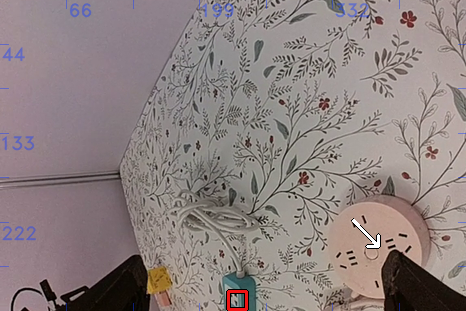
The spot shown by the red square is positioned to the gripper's left.
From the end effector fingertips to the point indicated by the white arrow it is 173 millimeters.
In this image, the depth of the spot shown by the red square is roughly 380 millimeters.
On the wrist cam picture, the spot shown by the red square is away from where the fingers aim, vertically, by 314 millimeters down.
